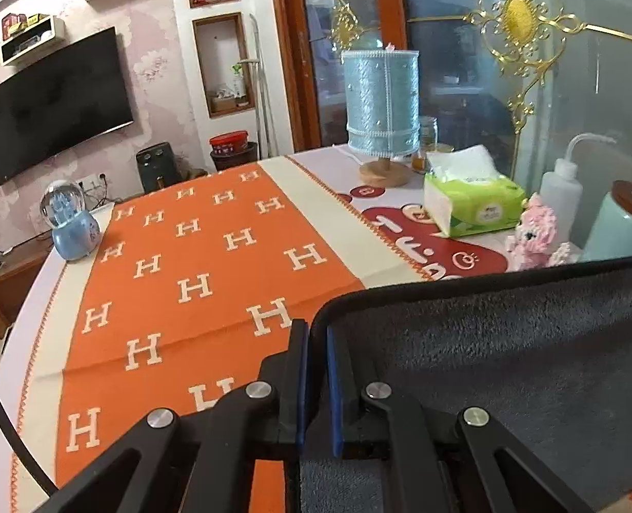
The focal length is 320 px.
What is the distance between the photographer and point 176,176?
163.7 cm

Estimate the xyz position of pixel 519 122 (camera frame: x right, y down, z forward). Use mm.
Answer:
(358, -231, 432)

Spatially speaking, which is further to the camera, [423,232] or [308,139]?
[308,139]

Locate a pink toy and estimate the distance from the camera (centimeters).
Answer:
(535, 235), 31.4 centimeters

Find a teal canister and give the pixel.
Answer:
[630, 224]

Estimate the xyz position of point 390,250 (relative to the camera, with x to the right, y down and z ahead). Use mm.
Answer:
(97, -8, 406)

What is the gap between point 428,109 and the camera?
64.8 centimetres

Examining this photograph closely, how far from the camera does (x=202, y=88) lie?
1.556 meters

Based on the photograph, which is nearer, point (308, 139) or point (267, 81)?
point (308, 139)

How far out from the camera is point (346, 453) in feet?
0.207

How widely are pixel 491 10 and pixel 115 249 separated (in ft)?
2.622

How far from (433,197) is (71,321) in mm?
560

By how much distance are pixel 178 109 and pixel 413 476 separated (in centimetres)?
202.6

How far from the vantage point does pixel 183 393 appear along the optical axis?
0.841 ft

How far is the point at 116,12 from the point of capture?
1147 mm

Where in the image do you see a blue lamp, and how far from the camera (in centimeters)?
[382,107], 46.9 centimeters

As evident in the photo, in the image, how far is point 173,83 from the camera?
1.537 meters

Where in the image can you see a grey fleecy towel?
[507,363]

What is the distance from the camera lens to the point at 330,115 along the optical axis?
1320 millimetres

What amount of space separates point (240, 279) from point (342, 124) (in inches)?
41.63

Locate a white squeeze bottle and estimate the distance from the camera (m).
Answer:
(558, 188), 0.310 m

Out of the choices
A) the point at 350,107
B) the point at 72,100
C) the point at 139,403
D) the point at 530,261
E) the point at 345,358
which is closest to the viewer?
the point at 345,358

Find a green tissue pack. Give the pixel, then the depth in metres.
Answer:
(472, 204), 0.387 metres
